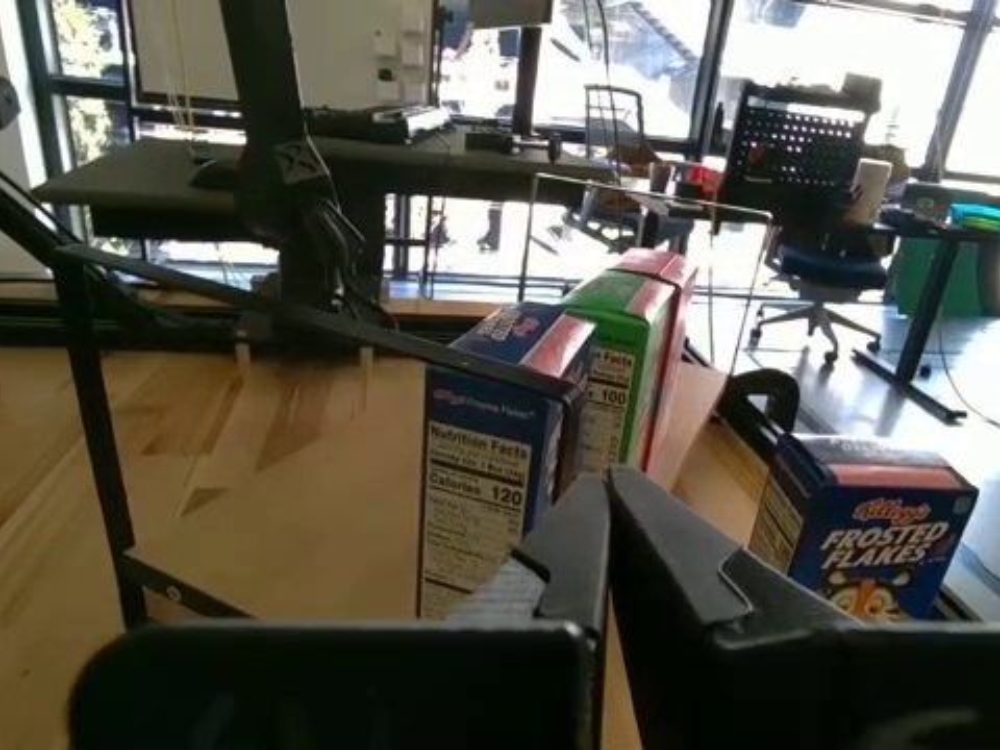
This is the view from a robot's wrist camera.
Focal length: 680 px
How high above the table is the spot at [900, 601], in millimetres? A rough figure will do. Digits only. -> 65
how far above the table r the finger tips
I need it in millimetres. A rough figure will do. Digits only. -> 196
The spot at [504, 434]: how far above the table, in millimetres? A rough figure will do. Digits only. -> 150
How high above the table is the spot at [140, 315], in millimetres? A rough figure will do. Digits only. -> 30
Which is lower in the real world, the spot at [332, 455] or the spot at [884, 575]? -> spot at [332, 455]
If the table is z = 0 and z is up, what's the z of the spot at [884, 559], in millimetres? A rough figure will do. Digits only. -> 87
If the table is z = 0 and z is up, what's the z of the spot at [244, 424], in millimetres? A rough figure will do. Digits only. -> 0
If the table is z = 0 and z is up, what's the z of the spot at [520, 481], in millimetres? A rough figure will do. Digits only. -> 134
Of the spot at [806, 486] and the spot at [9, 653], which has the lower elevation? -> spot at [9, 653]
